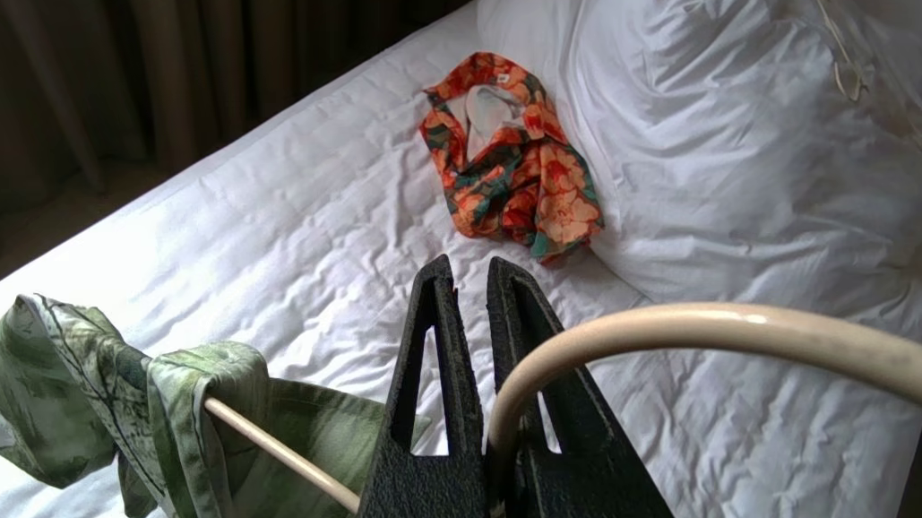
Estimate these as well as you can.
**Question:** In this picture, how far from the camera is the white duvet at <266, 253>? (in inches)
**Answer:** 34.6 inches.

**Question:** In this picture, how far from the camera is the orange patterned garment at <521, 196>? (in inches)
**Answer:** 36.3 inches.

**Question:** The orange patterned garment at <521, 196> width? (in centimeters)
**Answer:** 22.5 centimeters.

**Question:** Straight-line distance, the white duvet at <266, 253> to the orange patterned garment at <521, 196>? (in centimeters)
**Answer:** 40.8 centimeters.

